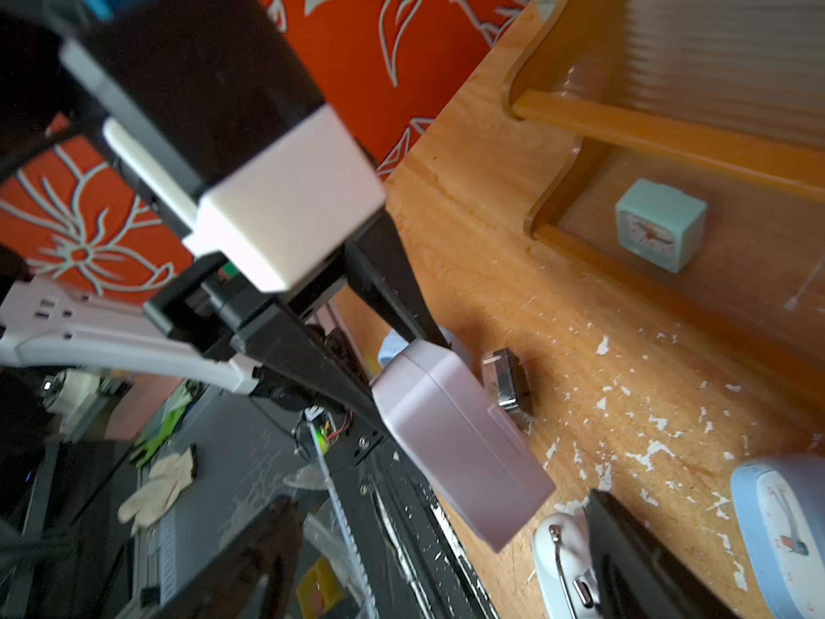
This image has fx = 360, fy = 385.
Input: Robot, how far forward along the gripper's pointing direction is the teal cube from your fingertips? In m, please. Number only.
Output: 0.224
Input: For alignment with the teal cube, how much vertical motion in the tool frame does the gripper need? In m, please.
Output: 0.022 up
